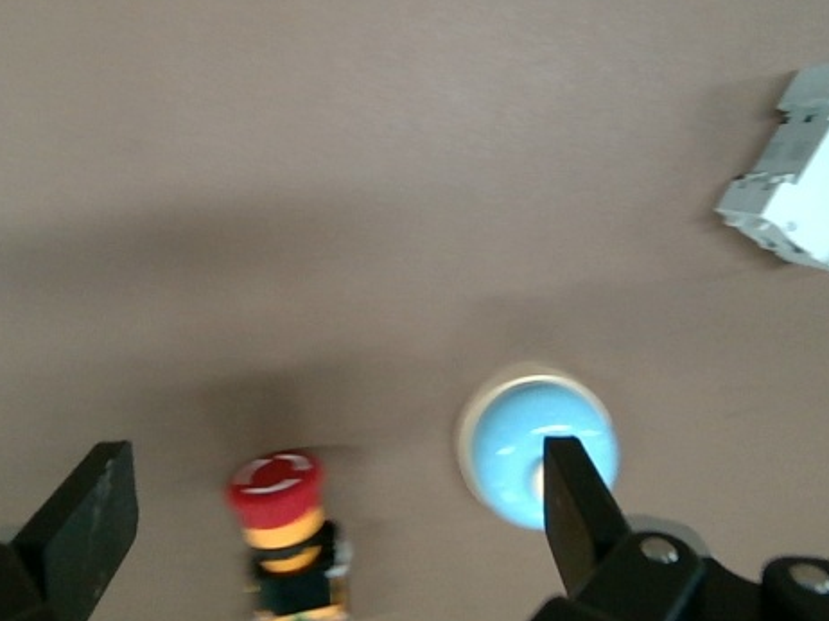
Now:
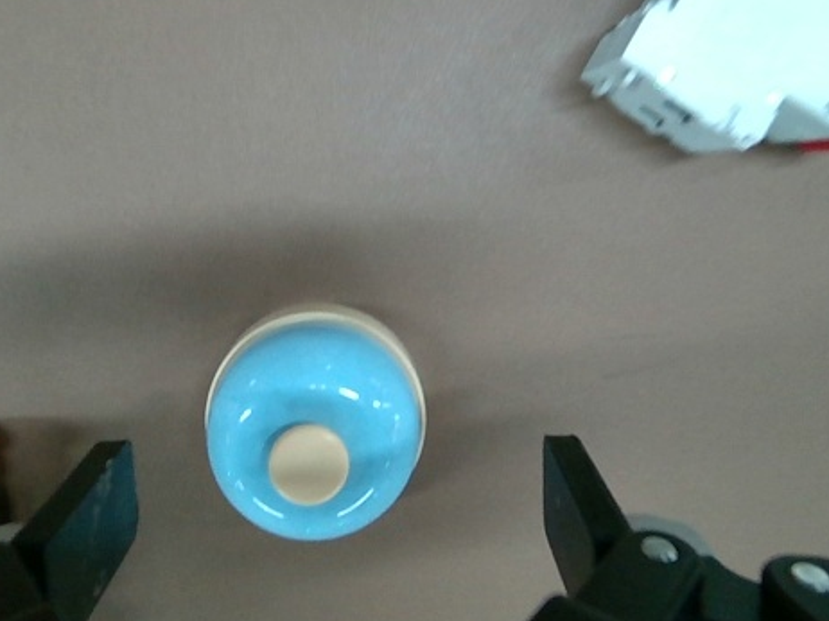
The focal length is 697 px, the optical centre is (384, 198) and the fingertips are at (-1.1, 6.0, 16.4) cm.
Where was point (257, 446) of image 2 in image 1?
[518, 470]
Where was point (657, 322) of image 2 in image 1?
[764, 377]
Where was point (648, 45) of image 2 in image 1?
[779, 208]
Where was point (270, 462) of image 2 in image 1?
[529, 480]
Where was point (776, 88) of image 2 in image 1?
out of view
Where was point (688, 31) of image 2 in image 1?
[806, 198]
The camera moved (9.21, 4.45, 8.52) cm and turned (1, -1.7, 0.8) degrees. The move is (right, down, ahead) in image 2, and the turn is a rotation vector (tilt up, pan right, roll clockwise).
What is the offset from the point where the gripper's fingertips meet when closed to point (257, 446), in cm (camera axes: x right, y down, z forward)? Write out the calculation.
Match in image 1: (518, 470)
Lens distortion: small
Corrected for the turn = (518, 470) rotated by (-1, 1.7, -0.8) degrees = (545, 484)
Shift in x = 545 - 257 = 288 px
Pixels from centre = 545 - 384 = 161 px
Depth = (focal length * move right - pixels from centre * move ahead) / shift = (697 * 9.21 - 161 * 8.52) / 288 = (6419.37 - 1371.72) / 288 = 5047.65 / 288 = 17.5 cm
Right of the camera = (x - centre x) * depth / focal length = (257 - 384) * 17.5 / 697 = -3.2 cm
Down from the camera = (y - centre y) * depth / focal length = (446 - 198) * 17.5 / 697 = 6.2 cm
Offset = (right, down, depth) - fingertips = (-3.2, 6.2, 17.5) - (-1.1, 6.0, 16.4) = (-2.1, 0.2, 1.1) cm
Between the fingers? maybe
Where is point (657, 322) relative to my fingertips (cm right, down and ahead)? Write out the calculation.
Match in image 1: (764, 377)
Lens distortion: small
Corrected for the turn = (764, 377) rotated by (-1, 1.7, -0.8) degrees = (796, 388)
Shift in x = 796 - 657 = 139 px
Pixels from centre = 796 - 384 = 412 px
Depth = (focal length * move right - pixels from centre * move ahead) / shift = (697 * 9.21 - 412 * 8.52) / 139 = (6419.37 - 3510.24) / 139 = 2909.13 / 139 = 20.9 cm
Right of the camera = (x - centre x) * depth / focal length = (657 - 384) * 20.9 / 697 = 8.2 cm
Down from the camera = (y - centre y) * depth / focal length = (322 - 198) * 20.9 / 697 = 3.7 cm
Offset = (right, down, depth) - fingertips = (8.2, 3.7, 20.9) - (-1.1, 6.0, 16.4) = (9.3, -2.3, 4.5) cm
Between the fingers? no
